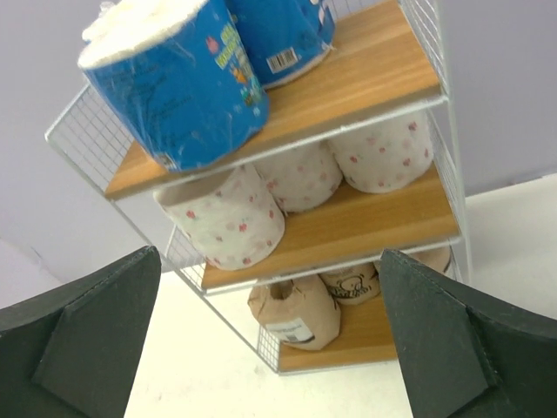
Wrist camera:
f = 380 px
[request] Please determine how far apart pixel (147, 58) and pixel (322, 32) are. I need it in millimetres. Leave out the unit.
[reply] 170
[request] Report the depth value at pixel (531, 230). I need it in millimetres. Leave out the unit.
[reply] 589
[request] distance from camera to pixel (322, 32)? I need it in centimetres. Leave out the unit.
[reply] 33.7
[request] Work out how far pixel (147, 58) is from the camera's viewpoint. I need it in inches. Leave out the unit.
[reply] 9.3
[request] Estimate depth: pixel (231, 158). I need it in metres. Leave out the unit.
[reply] 0.301
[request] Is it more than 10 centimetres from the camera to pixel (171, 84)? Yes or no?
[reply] Yes
